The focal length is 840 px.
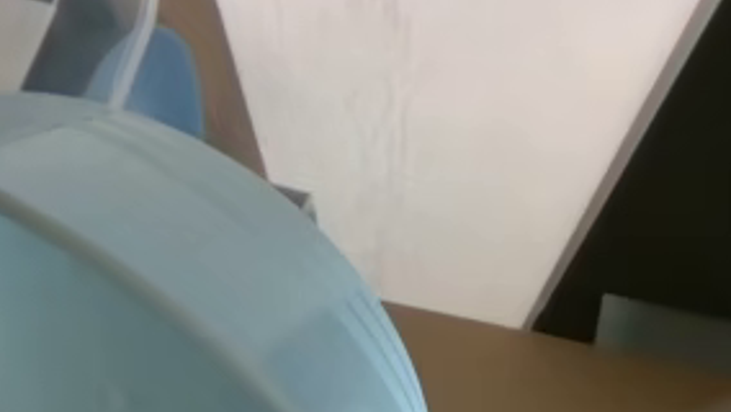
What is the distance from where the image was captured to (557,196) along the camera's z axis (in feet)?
2.840

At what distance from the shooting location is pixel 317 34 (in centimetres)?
71.1

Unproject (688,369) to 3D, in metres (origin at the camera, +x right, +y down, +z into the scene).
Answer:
(0.499, 0.251, 1.238)

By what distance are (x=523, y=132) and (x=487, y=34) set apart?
142mm

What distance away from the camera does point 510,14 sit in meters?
0.626

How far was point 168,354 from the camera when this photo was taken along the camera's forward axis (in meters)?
0.124

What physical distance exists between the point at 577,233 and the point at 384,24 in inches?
15.09

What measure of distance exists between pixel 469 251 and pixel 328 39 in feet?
1.369

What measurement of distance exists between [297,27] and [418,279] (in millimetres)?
557

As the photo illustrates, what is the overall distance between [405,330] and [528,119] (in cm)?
59.7

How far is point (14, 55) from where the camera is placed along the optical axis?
306 mm

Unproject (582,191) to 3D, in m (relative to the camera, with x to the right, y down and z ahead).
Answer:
(0.223, -0.014, 0.848)

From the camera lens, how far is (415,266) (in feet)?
3.766

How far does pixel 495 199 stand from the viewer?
0.904 metres

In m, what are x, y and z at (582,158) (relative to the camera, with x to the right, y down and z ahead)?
(0.205, -0.044, 0.784)

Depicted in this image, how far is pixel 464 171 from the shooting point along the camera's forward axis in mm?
866

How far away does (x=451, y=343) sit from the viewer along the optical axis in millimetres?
1266
